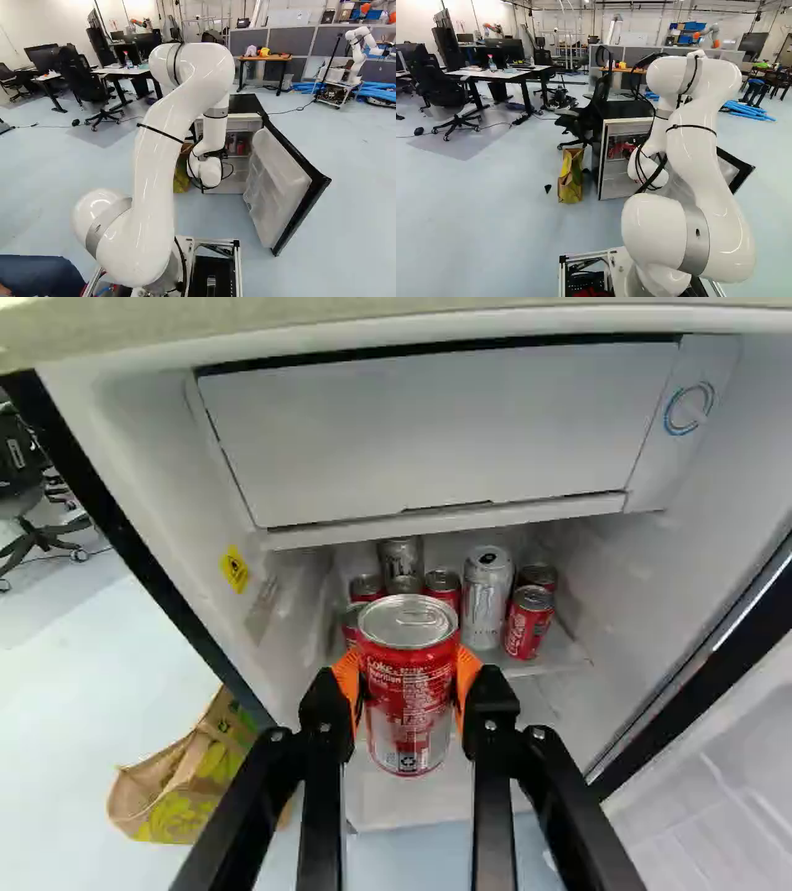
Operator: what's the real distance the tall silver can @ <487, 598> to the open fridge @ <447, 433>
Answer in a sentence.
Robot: The tall silver can @ <487, 598> and the open fridge @ <447, 433> sit about 227 mm from each other.
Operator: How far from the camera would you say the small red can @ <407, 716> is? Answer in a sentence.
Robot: Looking through the camera, the small red can @ <407, 716> is about 162 mm away.
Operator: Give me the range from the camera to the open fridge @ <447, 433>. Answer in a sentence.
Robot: The distance from the camera to the open fridge @ <447, 433> is 215 mm.
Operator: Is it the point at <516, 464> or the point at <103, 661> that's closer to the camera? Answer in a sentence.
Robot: In this photo, of the point at <516, 464> and the point at <103, 661>, the one closer to the camera is the point at <516, 464>.
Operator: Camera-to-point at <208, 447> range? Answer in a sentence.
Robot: Looking through the camera, the point at <208, 447> is about 199 mm away.
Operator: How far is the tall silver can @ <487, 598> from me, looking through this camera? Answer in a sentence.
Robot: Seen from the camera, the tall silver can @ <487, 598> lies at a depth of 396 mm.
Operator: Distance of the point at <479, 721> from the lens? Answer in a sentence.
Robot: Relative to the camera, the point at <479, 721> sits at a depth of 130 mm.
